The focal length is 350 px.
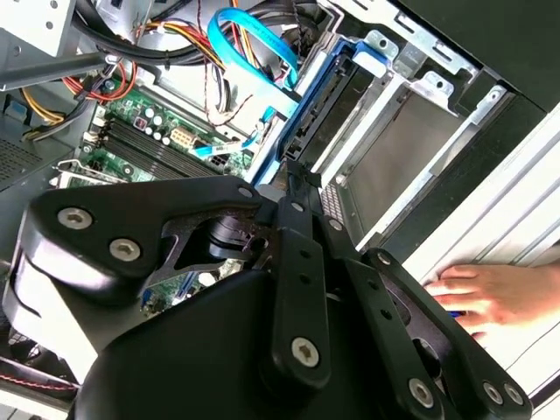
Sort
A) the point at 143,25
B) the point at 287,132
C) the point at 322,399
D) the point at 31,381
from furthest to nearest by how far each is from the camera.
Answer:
the point at 31,381 > the point at 143,25 > the point at 287,132 > the point at 322,399

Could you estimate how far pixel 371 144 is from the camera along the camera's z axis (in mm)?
344

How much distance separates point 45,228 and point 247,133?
0.288m

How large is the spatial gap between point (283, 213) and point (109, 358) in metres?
0.070

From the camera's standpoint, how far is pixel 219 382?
5.9 centimetres

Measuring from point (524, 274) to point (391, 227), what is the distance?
303 mm

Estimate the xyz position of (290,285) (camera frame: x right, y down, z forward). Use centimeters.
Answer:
(0.3, 1.8, 8.0)

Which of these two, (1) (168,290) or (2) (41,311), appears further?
(1) (168,290)

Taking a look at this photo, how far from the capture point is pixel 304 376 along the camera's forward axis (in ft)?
0.195

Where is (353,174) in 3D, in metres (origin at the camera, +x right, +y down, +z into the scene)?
(0.076, -0.034, 0.353)

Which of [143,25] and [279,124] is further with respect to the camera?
[143,25]

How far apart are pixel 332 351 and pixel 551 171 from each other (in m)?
0.393

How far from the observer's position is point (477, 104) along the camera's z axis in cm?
16.6

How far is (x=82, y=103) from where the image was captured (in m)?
0.317

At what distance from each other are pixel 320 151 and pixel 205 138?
17.2cm

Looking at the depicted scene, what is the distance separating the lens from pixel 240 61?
0.149m

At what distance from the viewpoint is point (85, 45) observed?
27.5cm

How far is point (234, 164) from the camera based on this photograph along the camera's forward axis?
34.8cm

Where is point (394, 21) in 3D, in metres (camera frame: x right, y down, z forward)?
(0.051, -0.083, 0.152)

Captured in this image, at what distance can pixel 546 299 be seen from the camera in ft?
1.264

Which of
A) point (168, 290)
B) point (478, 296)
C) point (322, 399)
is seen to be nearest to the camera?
point (322, 399)

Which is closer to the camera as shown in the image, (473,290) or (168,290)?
(473,290)

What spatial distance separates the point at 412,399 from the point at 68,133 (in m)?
0.394
